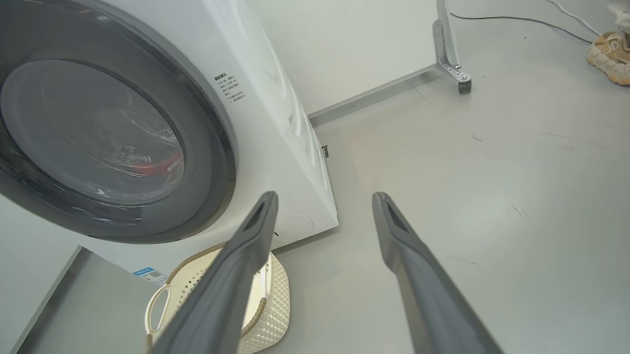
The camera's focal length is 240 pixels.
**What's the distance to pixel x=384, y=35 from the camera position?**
Looks like 838 millimetres.

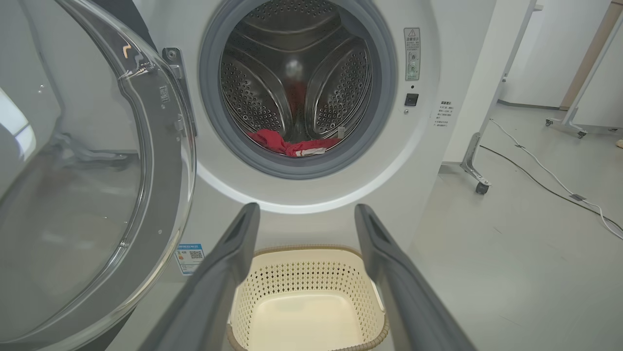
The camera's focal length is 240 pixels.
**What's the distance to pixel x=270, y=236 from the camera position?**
Looks like 510 millimetres.

